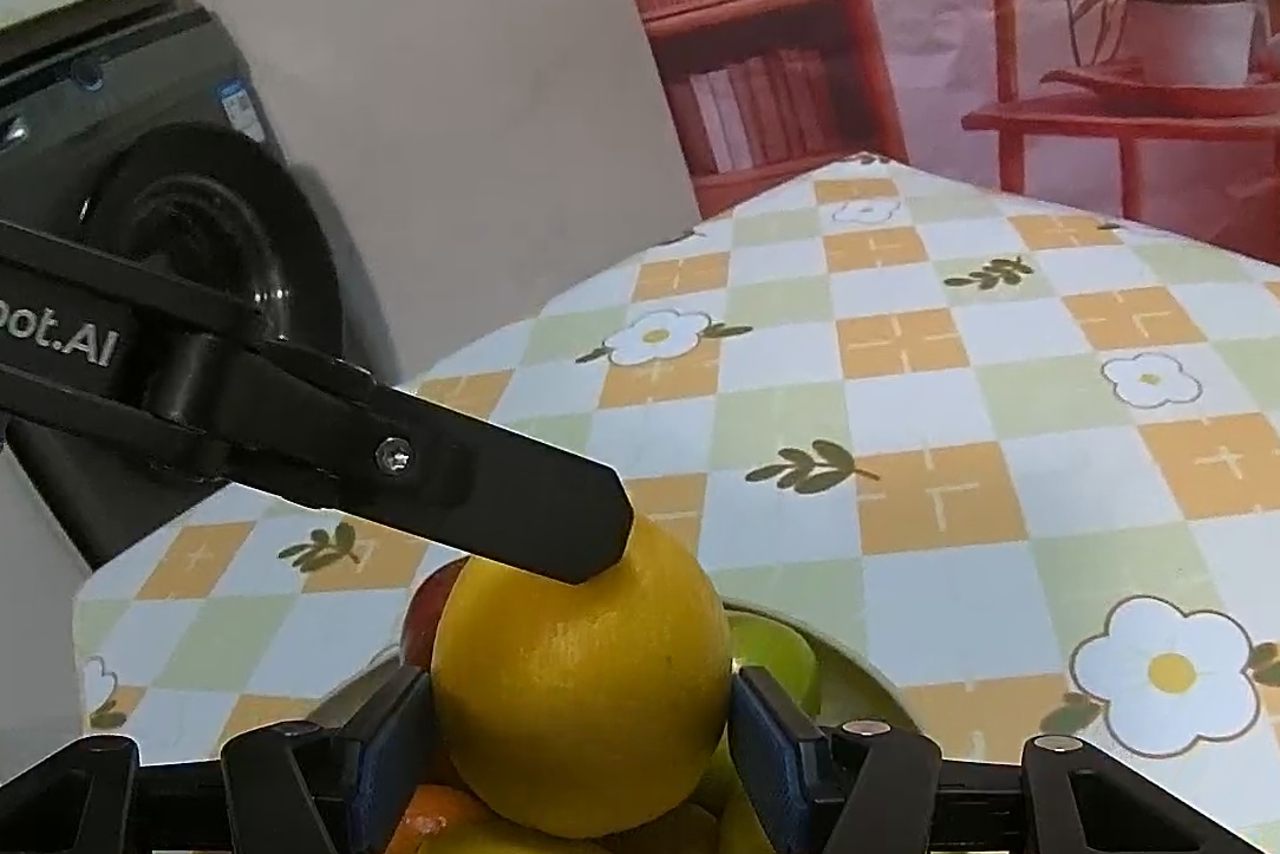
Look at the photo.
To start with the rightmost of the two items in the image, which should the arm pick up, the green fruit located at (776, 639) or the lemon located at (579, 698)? the green fruit
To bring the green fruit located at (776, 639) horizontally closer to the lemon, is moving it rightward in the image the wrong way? yes
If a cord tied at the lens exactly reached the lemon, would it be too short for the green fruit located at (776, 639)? yes
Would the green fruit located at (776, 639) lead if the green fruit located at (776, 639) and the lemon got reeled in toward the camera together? no
